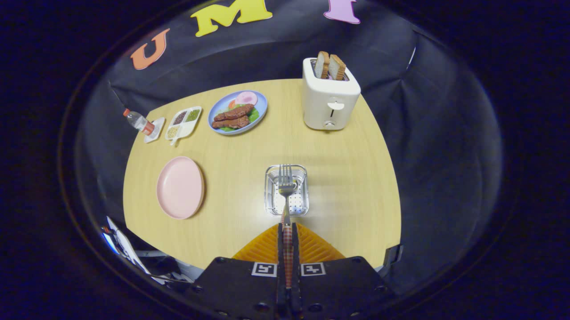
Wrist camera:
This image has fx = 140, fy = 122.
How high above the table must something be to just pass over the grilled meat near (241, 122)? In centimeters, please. 4.1
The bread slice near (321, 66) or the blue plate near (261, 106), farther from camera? blue plate
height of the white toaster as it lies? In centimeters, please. 17.6
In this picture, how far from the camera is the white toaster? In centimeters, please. 28.5
